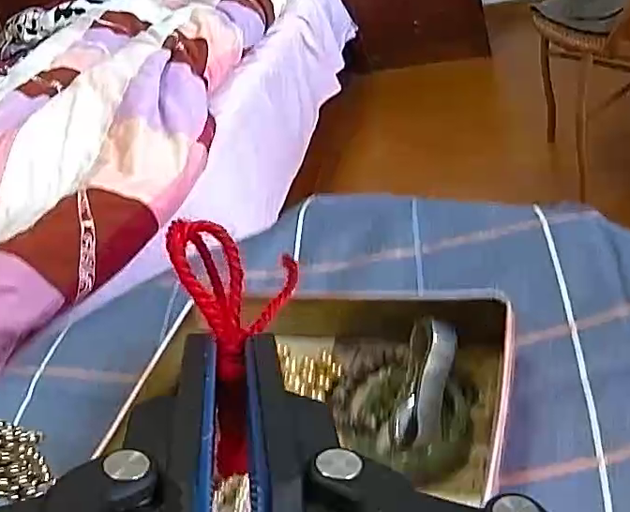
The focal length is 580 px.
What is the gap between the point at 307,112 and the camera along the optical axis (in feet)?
4.960

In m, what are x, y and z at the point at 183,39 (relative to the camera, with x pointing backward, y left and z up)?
(-1.123, 0.269, 0.452)

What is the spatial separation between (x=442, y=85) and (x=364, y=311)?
1.744 metres

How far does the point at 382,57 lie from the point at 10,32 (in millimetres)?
1569

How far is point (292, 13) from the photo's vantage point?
1.575 m

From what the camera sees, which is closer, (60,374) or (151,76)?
(60,374)

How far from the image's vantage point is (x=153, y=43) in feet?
3.456

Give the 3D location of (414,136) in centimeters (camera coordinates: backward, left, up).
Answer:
(-169.7, -30.6, 35.3)

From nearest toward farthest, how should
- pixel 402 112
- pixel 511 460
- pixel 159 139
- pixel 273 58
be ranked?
1. pixel 511 460
2. pixel 159 139
3. pixel 273 58
4. pixel 402 112

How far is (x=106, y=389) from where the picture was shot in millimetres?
366

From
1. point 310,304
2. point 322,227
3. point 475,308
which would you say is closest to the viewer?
point 475,308

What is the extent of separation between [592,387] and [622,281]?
0.248ft

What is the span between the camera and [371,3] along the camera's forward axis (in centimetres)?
193.0

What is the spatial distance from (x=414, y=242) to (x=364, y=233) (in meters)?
0.041

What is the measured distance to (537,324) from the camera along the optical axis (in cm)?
32.0

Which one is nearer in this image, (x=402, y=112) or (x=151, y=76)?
(x=151, y=76)

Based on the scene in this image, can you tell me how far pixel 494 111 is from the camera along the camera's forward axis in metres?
1.686

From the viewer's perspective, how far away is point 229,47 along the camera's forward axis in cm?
121.7

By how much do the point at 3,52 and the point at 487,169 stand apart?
79.68 inches

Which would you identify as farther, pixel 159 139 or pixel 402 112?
pixel 402 112

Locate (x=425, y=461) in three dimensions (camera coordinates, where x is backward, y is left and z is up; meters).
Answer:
(-0.262, -0.055, -0.099)

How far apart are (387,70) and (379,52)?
80mm

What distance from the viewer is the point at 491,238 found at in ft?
1.240
